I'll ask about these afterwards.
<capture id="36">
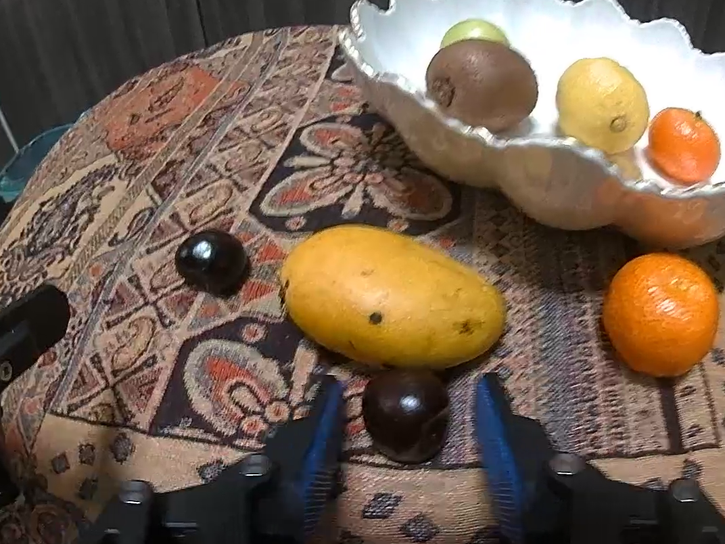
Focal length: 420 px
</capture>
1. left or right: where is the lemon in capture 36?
right
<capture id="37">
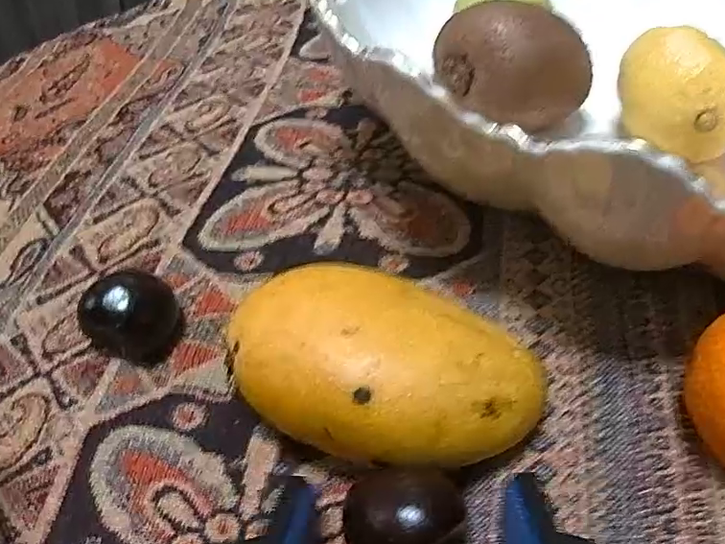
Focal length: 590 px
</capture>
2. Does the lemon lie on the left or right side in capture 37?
right
